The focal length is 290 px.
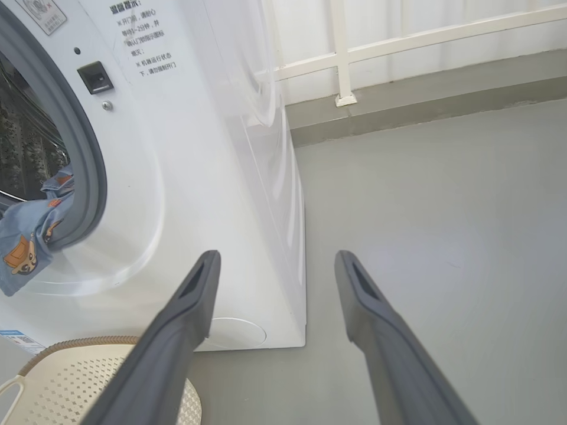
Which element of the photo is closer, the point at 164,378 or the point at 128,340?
the point at 164,378

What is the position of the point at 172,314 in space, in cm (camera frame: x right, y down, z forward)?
(-2.6, 2.5, 6.9)

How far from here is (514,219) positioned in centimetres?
57.7

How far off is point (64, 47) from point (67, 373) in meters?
0.506

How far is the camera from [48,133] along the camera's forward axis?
60.3 cm

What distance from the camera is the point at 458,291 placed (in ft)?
1.628

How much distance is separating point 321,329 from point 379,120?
70.0 centimetres

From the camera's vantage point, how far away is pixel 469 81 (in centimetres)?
92.0

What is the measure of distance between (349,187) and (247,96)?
1.735ft

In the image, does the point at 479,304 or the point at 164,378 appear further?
the point at 479,304

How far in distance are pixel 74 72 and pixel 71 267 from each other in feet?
0.926

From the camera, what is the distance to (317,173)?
0.866 meters

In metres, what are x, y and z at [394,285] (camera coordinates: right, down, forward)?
(0.203, 0.134, 0.533)

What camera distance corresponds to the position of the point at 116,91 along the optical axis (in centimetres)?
22.8

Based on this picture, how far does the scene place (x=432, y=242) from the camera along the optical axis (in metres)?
0.586

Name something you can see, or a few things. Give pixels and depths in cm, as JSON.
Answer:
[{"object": "white railing", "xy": [340, 52], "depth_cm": 86.0}, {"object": "basket", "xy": [68, 378], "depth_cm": 45.8}]

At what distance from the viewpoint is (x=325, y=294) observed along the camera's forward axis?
0.549 m

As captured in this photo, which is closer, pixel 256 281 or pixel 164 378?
pixel 164 378
